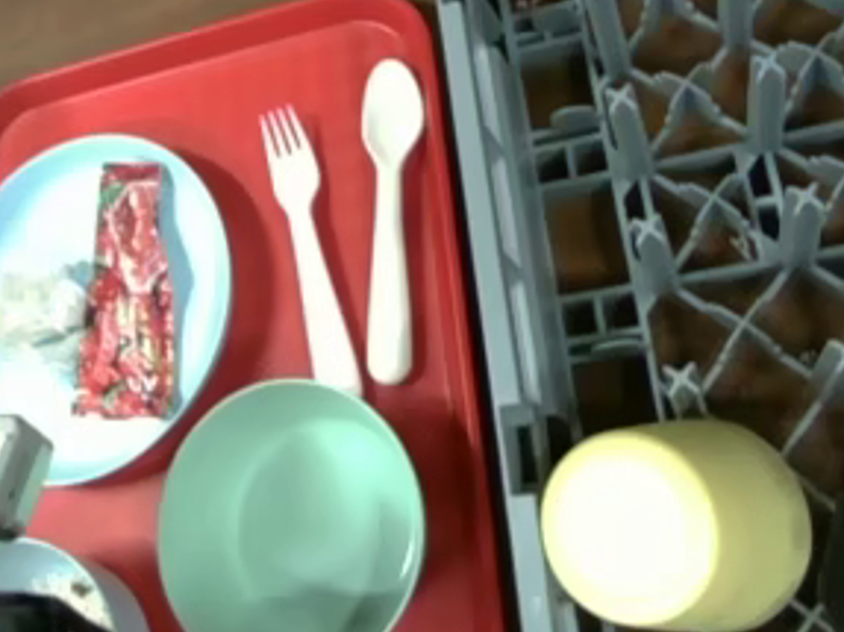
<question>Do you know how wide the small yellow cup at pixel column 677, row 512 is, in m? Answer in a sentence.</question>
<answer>A grasp on the small yellow cup at pixel column 677, row 512 requires a jaw opening of about 0.061 m.</answer>
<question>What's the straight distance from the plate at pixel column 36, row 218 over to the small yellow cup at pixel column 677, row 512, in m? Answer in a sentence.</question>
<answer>The direct distance between the plate at pixel column 36, row 218 and the small yellow cup at pixel column 677, row 512 works out to 0.392 m.</answer>
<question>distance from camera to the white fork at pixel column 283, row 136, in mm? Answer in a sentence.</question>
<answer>Measured from the camera, the white fork at pixel column 283, row 136 is 500 mm away.</answer>
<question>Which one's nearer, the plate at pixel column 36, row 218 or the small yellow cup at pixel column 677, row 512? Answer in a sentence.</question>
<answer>For the plate at pixel column 36, row 218 versus the small yellow cup at pixel column 677, row 512, closer to the camera is the small yellow cup.</answer>
